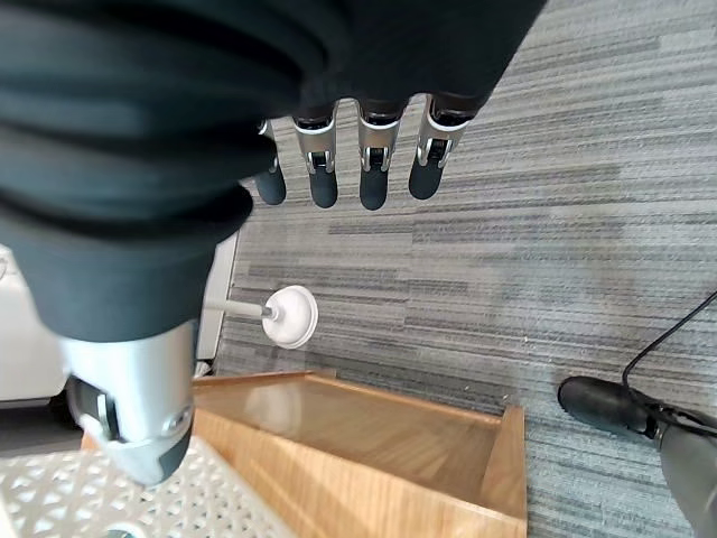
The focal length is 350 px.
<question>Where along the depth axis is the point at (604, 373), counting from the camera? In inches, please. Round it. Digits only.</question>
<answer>21</answer>
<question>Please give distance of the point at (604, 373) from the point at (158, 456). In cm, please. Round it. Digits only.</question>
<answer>63</answer>
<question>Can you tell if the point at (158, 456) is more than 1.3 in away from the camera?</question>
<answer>Yes</answer>
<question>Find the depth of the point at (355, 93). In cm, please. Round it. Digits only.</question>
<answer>8</answer>
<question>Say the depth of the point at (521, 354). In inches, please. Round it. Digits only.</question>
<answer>23</answer>
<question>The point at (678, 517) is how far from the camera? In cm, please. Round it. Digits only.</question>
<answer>46</answer>
